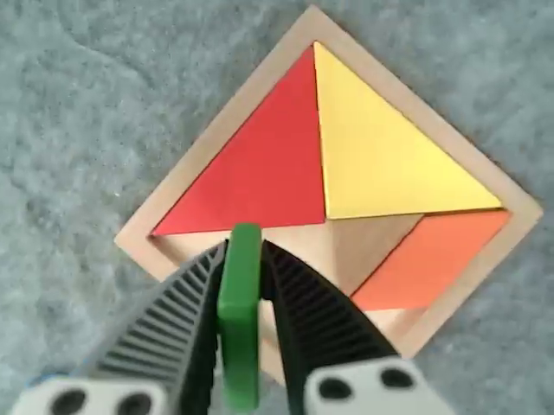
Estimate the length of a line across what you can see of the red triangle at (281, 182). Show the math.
True span ~ 4.6 cm
Endpoints: (230, 139), (324, 219)
Span in pixels = sqrt((324 - 230)**2 + (219 - 139)**2) = 123 px
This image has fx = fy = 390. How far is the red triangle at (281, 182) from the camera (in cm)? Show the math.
Distance = focal length * true span / span in pixels = 390 * 4.6 / 123 = 14.6 cm
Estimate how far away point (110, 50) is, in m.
0.150
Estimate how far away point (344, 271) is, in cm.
14.8
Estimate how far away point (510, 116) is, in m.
0.146
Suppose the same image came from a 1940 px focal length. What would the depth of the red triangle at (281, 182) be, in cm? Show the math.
Distance = focal length * true span / span in pixels = 1940 * 4.6 / 123 = 72.6 cm
